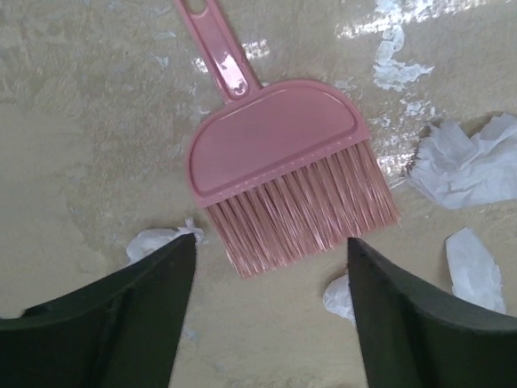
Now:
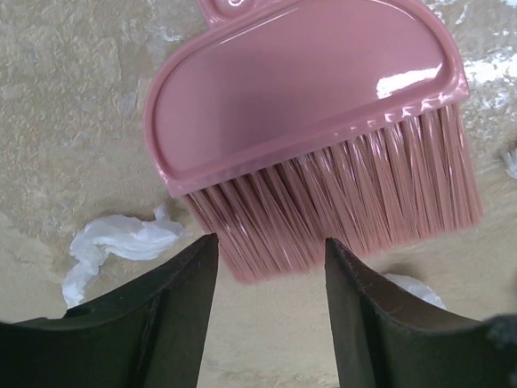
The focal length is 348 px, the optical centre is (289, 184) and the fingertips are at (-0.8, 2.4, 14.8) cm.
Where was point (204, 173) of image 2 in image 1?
[219, 192]
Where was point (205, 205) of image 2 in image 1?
[219, 214]
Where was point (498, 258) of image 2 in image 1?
[423, 251]
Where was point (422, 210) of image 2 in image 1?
[359, 213]
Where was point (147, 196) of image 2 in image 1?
[180, 213]
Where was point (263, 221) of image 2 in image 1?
[257, 225]
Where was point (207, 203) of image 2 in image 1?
[220, 213]
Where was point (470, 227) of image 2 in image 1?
[396, 226]
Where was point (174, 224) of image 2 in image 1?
[198, 230]
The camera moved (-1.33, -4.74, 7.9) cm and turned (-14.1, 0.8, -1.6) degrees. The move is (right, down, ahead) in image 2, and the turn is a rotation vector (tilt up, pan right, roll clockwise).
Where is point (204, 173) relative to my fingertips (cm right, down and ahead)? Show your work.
Match in image 1: (219, 192)
Lens distortion: small
Without the rotation = (219, 192) rotated by (14.1, -0.8, 1.6) degrees = (213, 103)
Parallax in y = 103 − 173 = -70 px
Pixels from centre = 103 − 184 = -81 px
Depth = (focal length × move down − pixels from centre × move ahead) / parallax = (348 × (-4.74) − (-81) × 7.9) / (-70) = (-1649.52 − (-639.9)) / (-70) = -1009.62 / (-70) = 14.4 cm
Right of the camera = (x − centre x) × depth / focal length = (204 − 289) × 14.4 / 348 = -3.5 cm
Down from the camera = (y − centre y) × depth / focal length = (173 − 184) × 14.4 / 348 = -0.5 cm
Offset = (right, down, depth) − fingertips = (-3.5, -0.5, 14.4) − (-0.8, 2.4, 14.8) = (-2.7, -2.9, -0.4) cm
Between the fingers? no
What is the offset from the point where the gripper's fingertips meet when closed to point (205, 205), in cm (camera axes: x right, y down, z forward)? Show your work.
Match in image 1: (219, 214)
Lens distortion: small
Without the rotation = (219, 214) rotated by (14.1, -0.8, 1.6) degrees = (214, 126)
Parallax in y = 126 − 205 = -79 px
Pixels from centre = 126 − 184 = -58 px
Depth = (focal length × move down − pixels from centre × move ahead) / parallax = (348 × (-4.74) − (-58) × 7.9) / (-79) = (-1649.52 − (-458.2)) / (-79) = -1191.32 / (-79) = 15.1 cm
Right of the camera = (x − centre x) × depth / focal length = (205 − 289) × 15.1 / 348 = -3.6 cm
Down from the camera = (y − centre y) × depth / focal length = (205 − 184) × 15.1 / 348 = 0.9 cm
Offset = (right, down, depth) − fingertips = (-3.6, 0.9, 15.1) − (-0.8, 2.4, 14.8) = (-2.8, -1.5, 0.3) cm
Between the fingers? maybe
